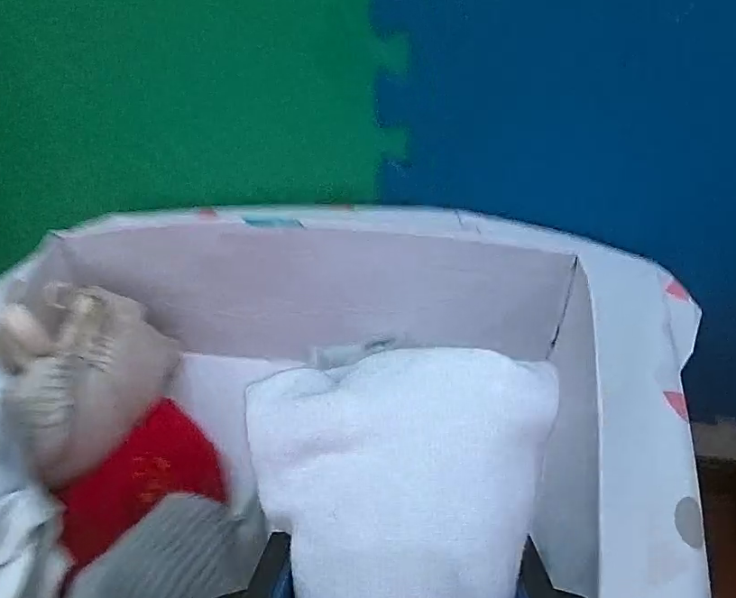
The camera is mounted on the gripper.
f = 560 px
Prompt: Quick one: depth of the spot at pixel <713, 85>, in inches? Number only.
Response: 13.0

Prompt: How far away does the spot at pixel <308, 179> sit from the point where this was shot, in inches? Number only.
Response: 18.7

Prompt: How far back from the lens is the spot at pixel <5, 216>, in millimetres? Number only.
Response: 547

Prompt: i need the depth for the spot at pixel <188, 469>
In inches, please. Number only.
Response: 10.1

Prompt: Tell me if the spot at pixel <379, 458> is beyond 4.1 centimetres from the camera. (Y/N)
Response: Y.

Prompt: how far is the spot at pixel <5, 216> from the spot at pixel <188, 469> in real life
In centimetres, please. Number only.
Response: 48.0

